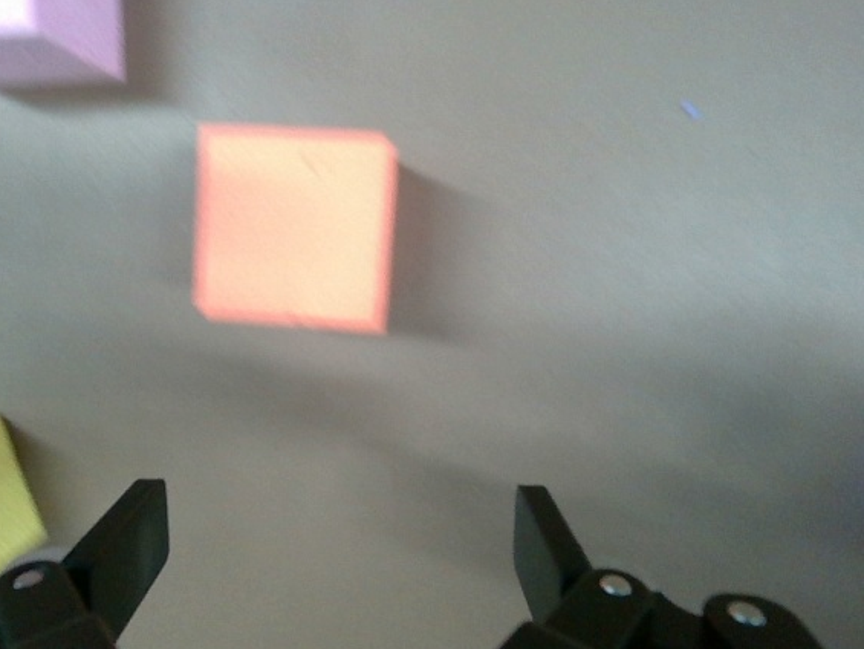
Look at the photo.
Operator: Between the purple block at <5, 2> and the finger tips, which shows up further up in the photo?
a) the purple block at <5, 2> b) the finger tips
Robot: a
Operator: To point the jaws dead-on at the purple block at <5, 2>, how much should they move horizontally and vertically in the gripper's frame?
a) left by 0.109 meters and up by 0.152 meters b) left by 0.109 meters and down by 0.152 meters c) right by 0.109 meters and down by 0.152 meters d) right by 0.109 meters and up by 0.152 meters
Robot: a
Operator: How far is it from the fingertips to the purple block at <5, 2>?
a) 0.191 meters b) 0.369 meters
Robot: a
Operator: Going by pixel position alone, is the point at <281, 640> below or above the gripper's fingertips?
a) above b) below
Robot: b
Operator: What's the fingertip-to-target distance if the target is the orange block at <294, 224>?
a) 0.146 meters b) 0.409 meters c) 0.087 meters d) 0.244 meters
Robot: c
